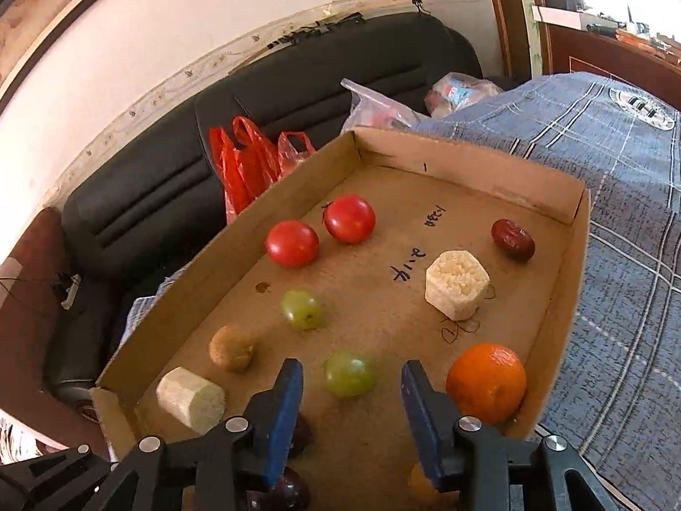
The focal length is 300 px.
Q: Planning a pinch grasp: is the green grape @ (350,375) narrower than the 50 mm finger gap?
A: Yes.
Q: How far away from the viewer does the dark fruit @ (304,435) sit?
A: 131 mm.
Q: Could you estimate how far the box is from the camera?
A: 217 mm.
